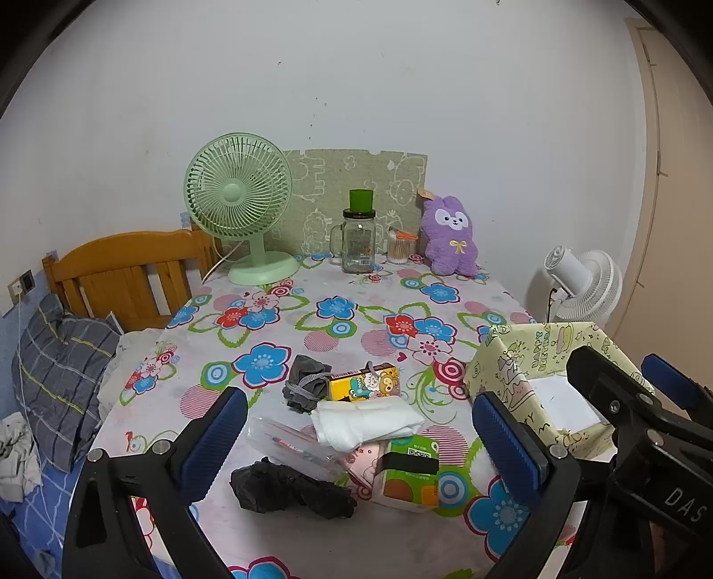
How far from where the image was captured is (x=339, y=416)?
0.683ft

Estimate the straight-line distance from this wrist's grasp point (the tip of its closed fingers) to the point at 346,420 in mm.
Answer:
90

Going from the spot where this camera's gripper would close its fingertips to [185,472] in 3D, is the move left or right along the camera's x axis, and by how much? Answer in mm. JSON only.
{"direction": "left", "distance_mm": 49}

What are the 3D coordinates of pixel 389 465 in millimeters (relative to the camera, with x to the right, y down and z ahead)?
(25, 129, 203)

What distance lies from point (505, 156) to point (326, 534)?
2.932 ft

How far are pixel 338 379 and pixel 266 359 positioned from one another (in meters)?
0.145

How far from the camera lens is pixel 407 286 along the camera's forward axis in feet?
1.876

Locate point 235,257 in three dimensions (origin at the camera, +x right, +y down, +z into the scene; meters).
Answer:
(-0.349, -0.153, 0.712)

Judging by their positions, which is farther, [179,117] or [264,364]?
[179,117]

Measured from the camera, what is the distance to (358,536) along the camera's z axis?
17.3 centimetres

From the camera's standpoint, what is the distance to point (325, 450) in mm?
200

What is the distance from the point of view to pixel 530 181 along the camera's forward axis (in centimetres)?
65.3

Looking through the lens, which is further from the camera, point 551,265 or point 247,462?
point 551,265

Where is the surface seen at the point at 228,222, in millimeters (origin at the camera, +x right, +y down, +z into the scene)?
(-246, -166, 455)

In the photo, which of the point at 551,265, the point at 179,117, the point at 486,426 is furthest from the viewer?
the point at 551,265

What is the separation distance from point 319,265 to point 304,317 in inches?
9.24

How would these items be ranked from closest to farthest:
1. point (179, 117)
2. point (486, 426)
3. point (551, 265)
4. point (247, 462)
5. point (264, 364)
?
point (486, 426) < point (247, 462) < point (264, 364) < point (179, 117) < point (551, 265)

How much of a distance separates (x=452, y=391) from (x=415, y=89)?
694mm

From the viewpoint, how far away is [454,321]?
1.501ft

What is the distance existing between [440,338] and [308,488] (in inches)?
12.11

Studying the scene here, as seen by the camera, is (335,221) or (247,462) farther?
(335,221)

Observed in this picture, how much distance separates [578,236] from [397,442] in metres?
1.017

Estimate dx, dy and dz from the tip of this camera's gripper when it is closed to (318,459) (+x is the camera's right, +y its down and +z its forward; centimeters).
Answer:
(-3.2, 8.4, 6.4)

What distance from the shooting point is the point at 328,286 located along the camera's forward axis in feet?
1.845

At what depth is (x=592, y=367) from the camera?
0.082 m

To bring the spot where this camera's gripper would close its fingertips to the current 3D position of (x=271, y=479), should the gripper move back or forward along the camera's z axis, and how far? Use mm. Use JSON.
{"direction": "forward", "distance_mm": 48}

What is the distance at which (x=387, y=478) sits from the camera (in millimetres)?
191
